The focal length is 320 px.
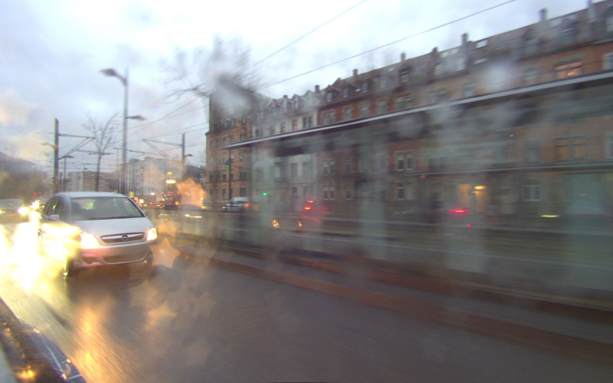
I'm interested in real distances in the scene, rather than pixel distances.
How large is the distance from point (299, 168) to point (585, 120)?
46.4 meters

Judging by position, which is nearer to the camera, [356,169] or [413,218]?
[413,218]

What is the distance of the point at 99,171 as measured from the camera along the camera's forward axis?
57.5 ft

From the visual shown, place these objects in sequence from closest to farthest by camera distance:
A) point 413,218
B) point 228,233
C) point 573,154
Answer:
point 573,154, point 228,233, point 413,218

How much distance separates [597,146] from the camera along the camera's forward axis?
3.52 metres

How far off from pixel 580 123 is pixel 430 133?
2675 mm

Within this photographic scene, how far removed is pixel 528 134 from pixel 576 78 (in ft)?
2.31

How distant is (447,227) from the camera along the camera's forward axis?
13.3 m

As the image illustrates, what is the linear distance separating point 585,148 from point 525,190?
2.35 ft

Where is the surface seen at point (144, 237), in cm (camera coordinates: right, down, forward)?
(-343, 100, 694)

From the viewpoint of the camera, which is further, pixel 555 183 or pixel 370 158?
pixel 370 158

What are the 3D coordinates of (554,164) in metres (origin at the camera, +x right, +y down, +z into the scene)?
(2.97, -0.30, 3.76)

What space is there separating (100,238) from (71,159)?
852 inches

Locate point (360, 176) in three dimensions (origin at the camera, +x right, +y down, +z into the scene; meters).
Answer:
(7.93, -1.88, 42.78)

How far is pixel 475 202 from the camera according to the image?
50.5ft

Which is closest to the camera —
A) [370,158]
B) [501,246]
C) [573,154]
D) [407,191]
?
[573,154]

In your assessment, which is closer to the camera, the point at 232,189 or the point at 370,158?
the point at 370,158

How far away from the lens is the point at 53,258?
297 inches

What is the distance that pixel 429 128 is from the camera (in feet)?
20.1

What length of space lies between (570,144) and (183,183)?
3353cm

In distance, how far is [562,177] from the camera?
12.2 feet

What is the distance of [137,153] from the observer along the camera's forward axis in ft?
97.5

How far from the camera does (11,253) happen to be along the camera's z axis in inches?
341
